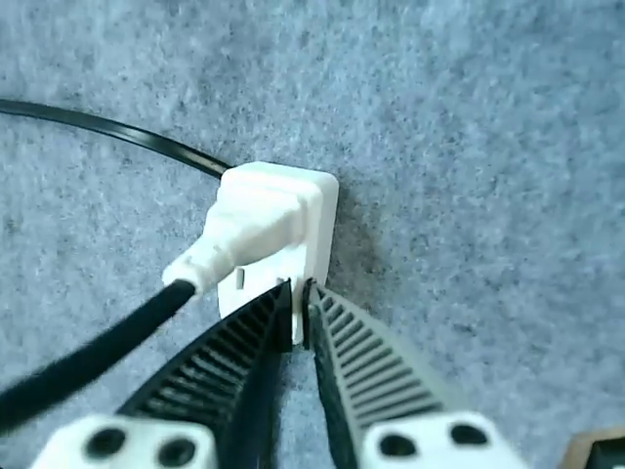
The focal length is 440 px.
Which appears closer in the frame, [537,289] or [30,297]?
[537,289]

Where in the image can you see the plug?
(269, 230)

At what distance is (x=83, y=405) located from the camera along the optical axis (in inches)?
6.80

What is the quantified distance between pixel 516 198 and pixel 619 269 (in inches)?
1.14

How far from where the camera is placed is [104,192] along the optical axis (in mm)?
146

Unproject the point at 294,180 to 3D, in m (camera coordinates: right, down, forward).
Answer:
(-0.004, -0.014, 0.113)

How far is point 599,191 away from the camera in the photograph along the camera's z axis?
0.336ft

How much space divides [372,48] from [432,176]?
0.04 m

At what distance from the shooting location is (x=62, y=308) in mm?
164

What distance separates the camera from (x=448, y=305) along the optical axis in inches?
4.73

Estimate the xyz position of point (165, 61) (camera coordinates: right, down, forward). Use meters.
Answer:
(-0.042, -0.051, 0.128)

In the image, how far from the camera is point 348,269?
127mm

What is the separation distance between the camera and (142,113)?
0.14 m

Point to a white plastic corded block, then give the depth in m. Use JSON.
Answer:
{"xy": [283, 205], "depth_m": 0.112}

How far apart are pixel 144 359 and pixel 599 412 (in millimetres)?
141

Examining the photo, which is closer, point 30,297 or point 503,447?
point 503,447

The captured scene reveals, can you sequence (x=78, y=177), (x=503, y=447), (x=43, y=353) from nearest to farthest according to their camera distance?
1. (x=503, y=447)
2. (x=78, y=177)
3. (x=43, y=353)

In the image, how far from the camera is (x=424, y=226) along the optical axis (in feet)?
0.38

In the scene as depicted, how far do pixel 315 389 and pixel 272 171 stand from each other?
70mm
